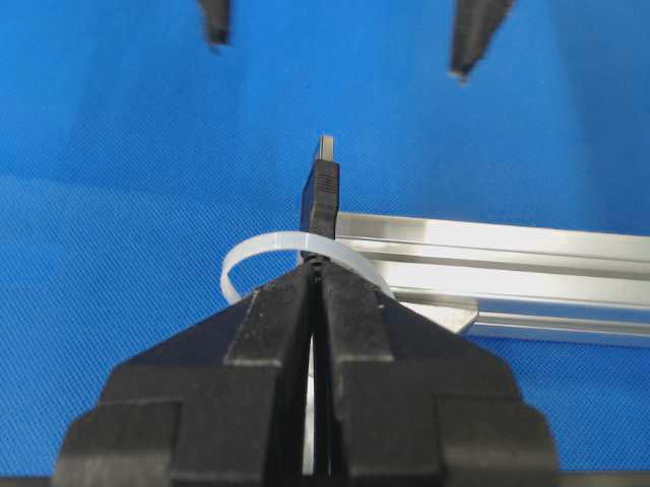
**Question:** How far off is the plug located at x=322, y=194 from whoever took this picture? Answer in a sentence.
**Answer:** The distance from the camera to the plug located at x=322, y=194 comes out to 161 mm.

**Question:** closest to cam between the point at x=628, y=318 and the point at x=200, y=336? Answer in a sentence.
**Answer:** In this photo, of the point at x=628, y=318 and the point at x=200, y=336, the one closer to the camera is the point at x=200, y=336.

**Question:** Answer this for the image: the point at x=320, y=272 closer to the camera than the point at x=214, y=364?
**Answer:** nope

